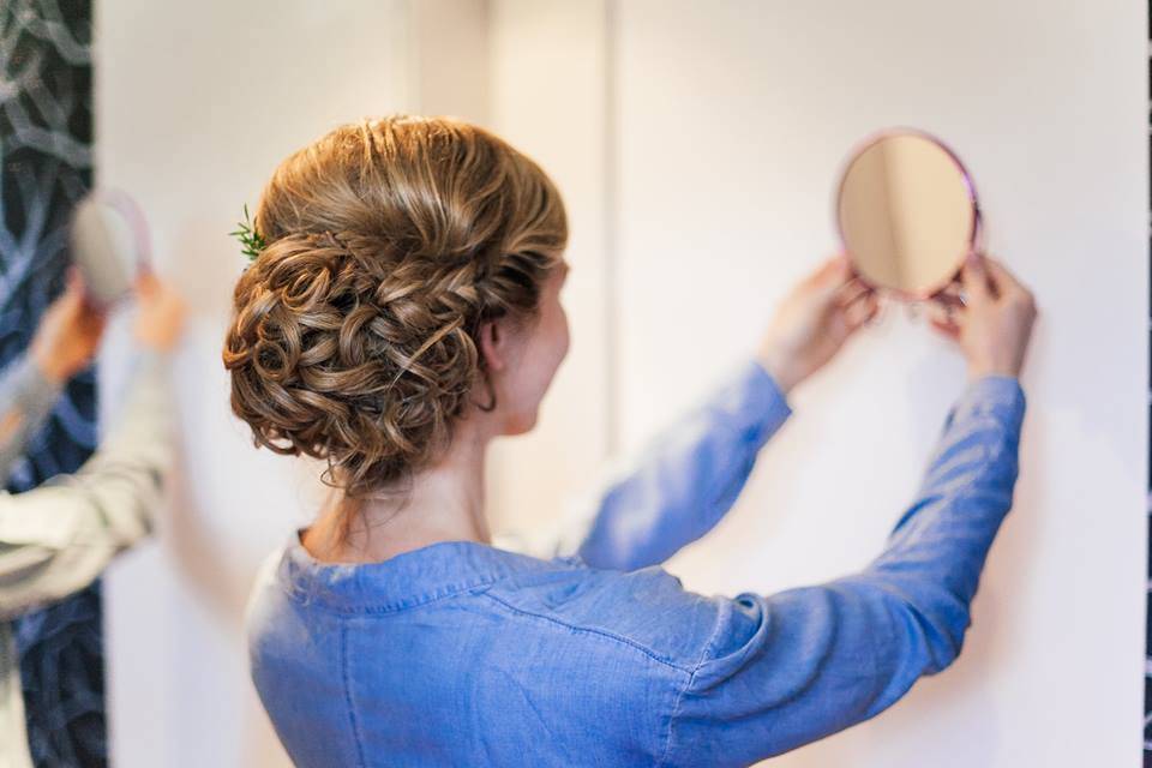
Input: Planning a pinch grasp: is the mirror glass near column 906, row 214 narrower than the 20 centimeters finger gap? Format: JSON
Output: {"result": true}
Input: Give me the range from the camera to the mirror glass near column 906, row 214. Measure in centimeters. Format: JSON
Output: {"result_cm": 138.5}
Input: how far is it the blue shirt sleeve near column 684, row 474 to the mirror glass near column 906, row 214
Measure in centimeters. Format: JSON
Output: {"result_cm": 30.3}
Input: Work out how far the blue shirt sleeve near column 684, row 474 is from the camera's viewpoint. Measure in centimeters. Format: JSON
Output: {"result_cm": 151.5}
